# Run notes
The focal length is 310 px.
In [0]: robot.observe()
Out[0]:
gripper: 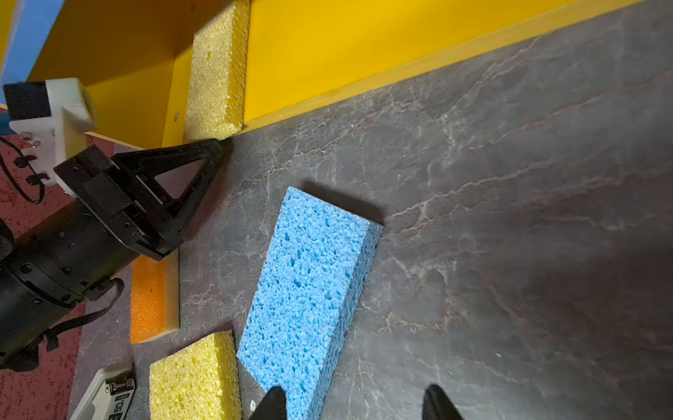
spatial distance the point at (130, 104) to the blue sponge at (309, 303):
32.1 cm
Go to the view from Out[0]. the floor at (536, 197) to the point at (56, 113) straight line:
31.6 cm
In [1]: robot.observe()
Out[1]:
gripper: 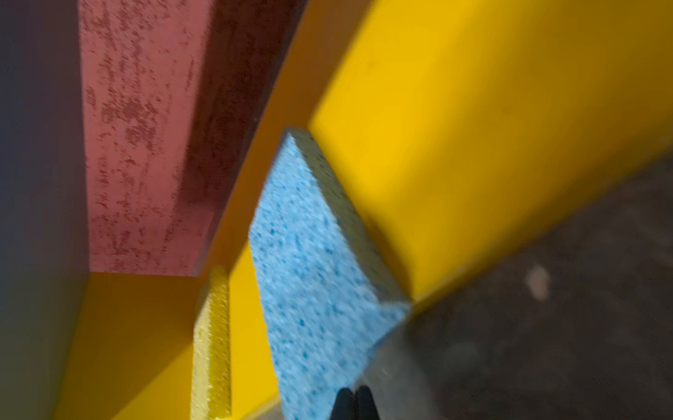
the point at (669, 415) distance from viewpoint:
5.2 cm
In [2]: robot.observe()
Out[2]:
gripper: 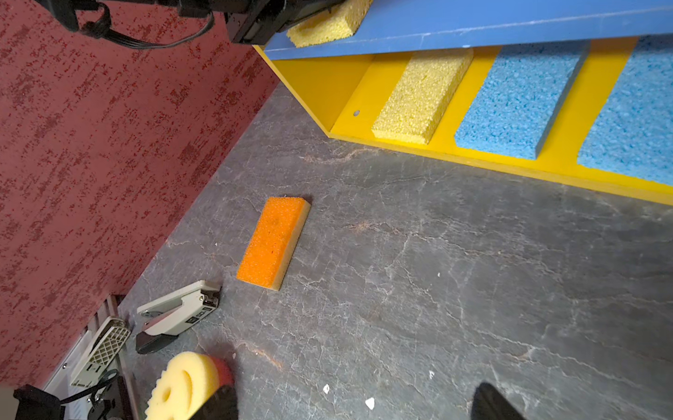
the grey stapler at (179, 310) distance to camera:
43.5 cm
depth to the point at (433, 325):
26.2 cm
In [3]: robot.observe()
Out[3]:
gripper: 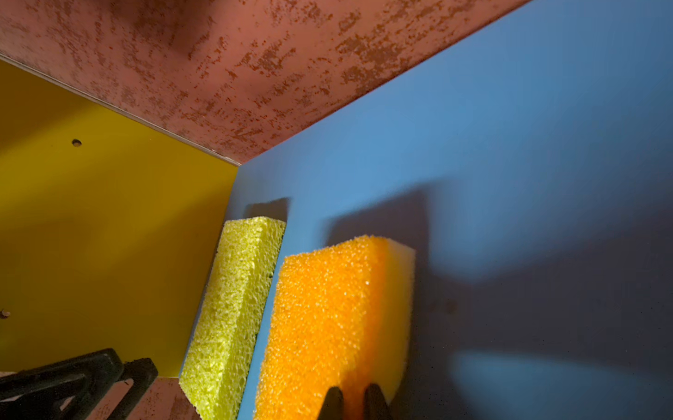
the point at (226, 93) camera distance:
37.5 cm
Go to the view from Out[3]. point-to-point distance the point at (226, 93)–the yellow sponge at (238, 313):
27.1 cm
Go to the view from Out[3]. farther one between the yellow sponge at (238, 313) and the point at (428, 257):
The yellow sponge at (238, 313)
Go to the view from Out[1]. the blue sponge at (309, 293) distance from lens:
12.4 cm
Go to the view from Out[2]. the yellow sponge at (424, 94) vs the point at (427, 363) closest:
The point at (427, 363)
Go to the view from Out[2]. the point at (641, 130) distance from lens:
22.0 cm
